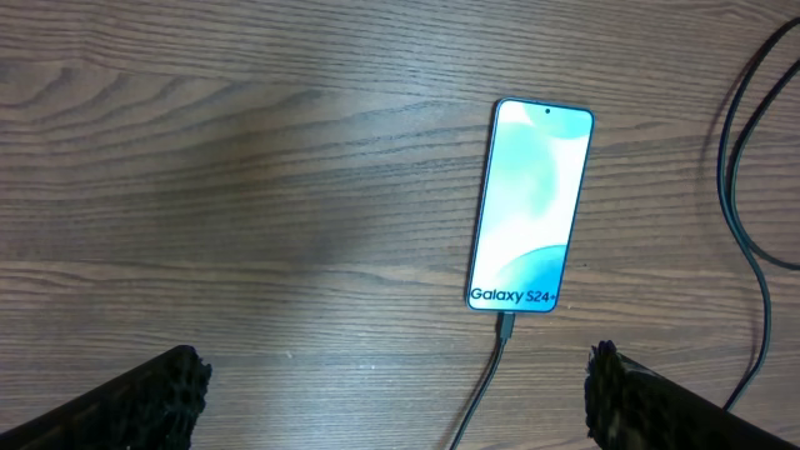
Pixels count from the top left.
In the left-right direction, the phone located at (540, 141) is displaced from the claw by 100 mm to the right.
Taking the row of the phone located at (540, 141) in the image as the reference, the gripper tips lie below it.
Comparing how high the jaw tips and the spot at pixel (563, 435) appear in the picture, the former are higher.
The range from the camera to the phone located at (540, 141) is 290 mm.
